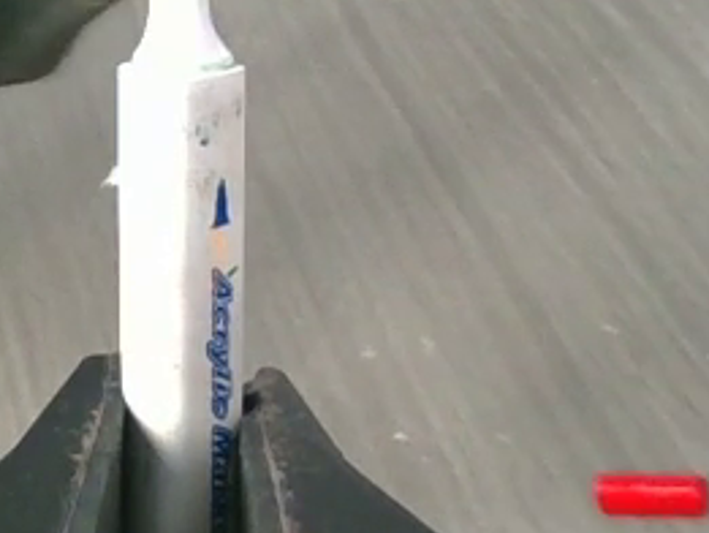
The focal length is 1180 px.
**Question:** Hey, which is nearer the camera, point (50, 327) or point (4, 31)?
**Answer:** point (4, 31)

**Question:** Determine the distance from point (4, 31) to point (199, 251). Use cm.
**Answer:** 12.4 centimetres

**Question:** Do you think point (275, 88) or point (199, 251) is closer to the camera?
**Answer:** point (199, 251)

**Question:** Which one's further back, point (139, 346) or point (14, 368)?
**Answer:** point (14, 368)

**Question:** What distance is point (590, 25) from the camera at (cm)?
**Answer:** 44.7 centimetres

**Question:** Using depth, how far is point (50, 327) from point (139, 346) (cm)?
**Answer:** 40.2 centimetres

